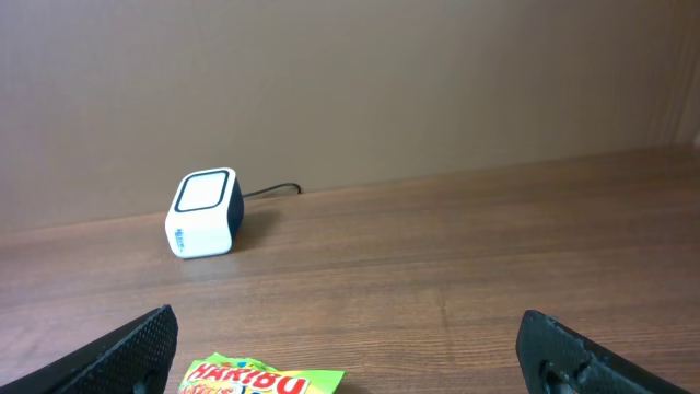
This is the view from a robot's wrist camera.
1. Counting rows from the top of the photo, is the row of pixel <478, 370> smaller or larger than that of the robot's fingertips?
larger
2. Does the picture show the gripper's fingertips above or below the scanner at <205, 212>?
below
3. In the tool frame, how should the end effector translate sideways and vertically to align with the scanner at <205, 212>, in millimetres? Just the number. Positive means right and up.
[-197, -151]
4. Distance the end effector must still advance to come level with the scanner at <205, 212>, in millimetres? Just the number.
358
